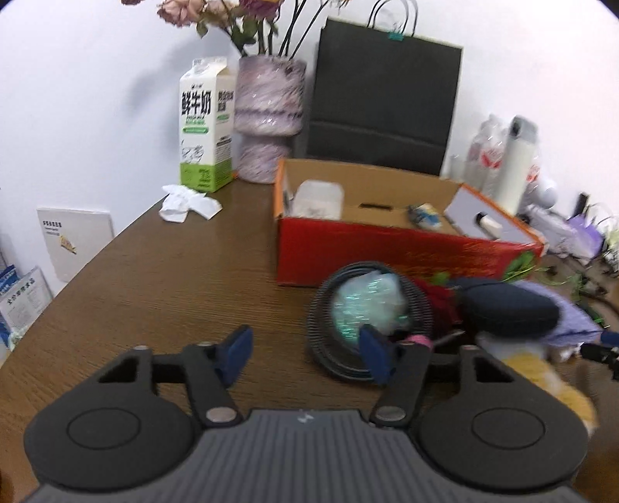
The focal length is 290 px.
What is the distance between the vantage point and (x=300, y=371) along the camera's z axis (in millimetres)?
192

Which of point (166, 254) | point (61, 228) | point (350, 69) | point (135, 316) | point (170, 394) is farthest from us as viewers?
point (61, 228)

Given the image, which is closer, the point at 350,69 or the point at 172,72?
the point at 350,69

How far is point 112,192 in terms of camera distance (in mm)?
669

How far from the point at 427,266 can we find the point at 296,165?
10.14 inches

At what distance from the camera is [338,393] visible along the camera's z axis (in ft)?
0.586

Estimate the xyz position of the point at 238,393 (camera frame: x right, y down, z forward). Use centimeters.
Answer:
(-4.5, 8.7, 17.1)

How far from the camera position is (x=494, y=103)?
0.480 m

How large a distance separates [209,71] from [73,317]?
0.391 meters

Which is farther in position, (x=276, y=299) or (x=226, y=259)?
(x=226, y=259)

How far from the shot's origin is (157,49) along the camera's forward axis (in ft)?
1.544

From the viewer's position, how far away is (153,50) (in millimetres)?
470

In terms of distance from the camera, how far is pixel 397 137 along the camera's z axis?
0.458 m

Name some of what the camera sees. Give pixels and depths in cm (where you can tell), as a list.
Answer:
- shiny crumpled wrapper (368, 306): 19.4 cm
- black coiled ring (329, 348)
- milk carton (204, 124): 40.2 cm
- red cardboard box (387, 251): 25.1 cm
- brown desk (173, 278): 26.2 cm

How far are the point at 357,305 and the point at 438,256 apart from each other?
4.53 inches

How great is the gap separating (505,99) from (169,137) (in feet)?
2.609

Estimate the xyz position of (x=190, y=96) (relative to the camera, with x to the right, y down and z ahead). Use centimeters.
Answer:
(-18.6, -25.9, 38.0)

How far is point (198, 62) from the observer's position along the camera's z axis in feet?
1.218
